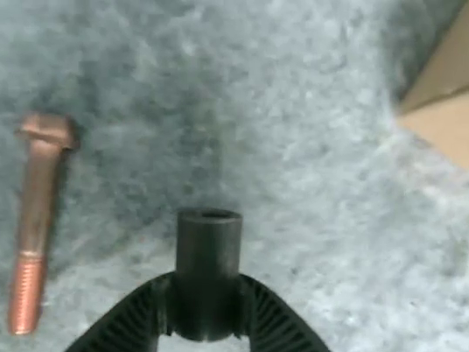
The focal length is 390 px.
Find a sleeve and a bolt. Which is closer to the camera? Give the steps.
Sleeve: at (207, 263), depth: about 9.7 cm
Bolt: at (36, 218), depth: about 12.8 cm
Comparison: 9.7 < 12.8
Answer: sleeve
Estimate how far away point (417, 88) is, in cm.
13.6
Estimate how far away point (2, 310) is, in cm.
13.6
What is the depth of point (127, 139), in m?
0.137
